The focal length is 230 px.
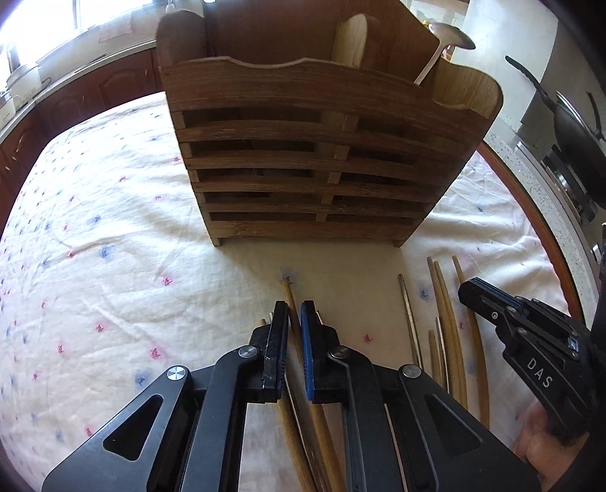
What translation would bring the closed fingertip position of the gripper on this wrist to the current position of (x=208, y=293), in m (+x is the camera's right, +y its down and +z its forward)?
(-0.050, -0.008, 0.002)

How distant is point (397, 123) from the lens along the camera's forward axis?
0.079 m

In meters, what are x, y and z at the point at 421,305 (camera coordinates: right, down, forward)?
(0.091, 0.040, 0.142)

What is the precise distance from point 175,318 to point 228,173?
88 millimetres

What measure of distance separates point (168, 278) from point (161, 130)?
19.7 cm

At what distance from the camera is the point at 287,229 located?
0.466ft

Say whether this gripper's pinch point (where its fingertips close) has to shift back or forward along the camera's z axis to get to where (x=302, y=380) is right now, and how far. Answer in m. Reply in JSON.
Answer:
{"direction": "back", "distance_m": 0.019}

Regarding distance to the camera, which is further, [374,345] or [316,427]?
[374,345]

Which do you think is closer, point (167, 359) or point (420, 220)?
point (167, 359)

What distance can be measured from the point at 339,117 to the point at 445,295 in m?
0.147

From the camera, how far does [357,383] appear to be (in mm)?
60

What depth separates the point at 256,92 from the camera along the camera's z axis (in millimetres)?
68

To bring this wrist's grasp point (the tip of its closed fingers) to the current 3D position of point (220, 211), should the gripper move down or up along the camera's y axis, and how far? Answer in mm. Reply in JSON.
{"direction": "up", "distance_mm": 55}

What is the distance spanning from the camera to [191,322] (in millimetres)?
122

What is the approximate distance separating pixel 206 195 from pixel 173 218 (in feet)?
0.204

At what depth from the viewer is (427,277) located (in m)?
0.155

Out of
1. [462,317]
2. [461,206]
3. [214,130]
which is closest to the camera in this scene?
[214,130]

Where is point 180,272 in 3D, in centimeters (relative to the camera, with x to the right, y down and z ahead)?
(-7.1, 1.5, 13.7)

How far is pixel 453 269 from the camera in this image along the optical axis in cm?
16.1

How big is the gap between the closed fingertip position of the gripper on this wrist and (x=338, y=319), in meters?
0.029

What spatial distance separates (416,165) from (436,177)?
0.017 meters

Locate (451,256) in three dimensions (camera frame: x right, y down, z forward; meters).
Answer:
(0.137, 0.007, 0.167)

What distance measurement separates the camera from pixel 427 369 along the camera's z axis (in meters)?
0.118

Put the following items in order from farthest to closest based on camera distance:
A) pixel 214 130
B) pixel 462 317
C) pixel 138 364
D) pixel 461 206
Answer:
pixel 461 206
pixel 462 317
pixel 138 364
pixel 214 130

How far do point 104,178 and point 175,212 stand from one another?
0.113 metres

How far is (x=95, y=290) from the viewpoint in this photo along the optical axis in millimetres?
120

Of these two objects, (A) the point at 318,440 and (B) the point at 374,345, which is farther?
(B) the point at 374,345
